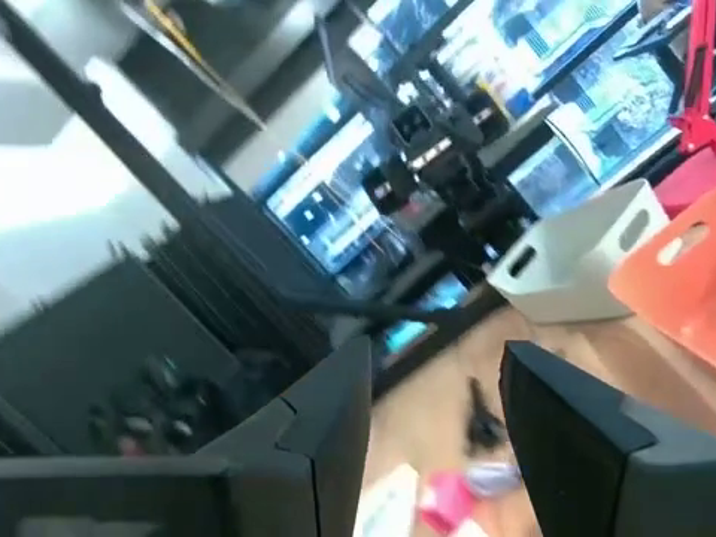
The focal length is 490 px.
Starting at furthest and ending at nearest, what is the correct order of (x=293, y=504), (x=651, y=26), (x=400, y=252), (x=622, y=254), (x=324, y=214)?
(x=324, y=214) > (x=651, y=26) > (x=400, y=252) > (x=622, y=254) > (x=293, y=504)

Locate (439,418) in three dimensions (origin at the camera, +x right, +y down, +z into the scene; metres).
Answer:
(0.104, 0.190, 0.607)

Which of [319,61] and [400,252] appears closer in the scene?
[400,252]

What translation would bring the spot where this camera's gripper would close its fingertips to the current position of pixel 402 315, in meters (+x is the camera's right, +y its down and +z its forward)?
(0.055, 0.058, 0.689)

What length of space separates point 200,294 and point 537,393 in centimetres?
289.3

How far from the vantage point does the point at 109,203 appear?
2.833 meters

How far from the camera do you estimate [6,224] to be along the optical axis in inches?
95.01

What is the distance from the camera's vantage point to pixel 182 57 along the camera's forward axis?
3.642 m

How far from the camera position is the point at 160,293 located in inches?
104.89

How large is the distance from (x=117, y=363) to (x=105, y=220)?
0.853 metres

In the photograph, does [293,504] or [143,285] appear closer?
[293,504]

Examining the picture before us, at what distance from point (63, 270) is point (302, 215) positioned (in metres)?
1.765

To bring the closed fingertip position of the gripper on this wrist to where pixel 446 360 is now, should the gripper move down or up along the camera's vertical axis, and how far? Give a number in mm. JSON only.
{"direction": "down", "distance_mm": 124}

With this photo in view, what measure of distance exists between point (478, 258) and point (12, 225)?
2328mm

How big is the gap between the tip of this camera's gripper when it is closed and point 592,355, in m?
0.417

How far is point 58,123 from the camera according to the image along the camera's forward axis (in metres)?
2.263

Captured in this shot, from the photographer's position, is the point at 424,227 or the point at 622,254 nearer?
the point at 622,254

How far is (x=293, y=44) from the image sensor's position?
11.787ft

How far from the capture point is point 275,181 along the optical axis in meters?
3.857

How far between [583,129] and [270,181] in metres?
2.363

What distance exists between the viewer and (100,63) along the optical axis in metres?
3.601

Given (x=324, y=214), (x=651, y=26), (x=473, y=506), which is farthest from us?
(x=324, y=214)

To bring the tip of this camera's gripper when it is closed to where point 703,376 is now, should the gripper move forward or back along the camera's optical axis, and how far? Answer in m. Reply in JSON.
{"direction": "forward", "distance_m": 0.228}

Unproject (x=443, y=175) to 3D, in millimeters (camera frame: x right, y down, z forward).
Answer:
(106, -114, 587)

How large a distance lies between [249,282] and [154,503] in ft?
2.564

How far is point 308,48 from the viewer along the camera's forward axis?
3.588 meters

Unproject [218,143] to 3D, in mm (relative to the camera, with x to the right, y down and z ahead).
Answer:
(-1064, -959, 3824)
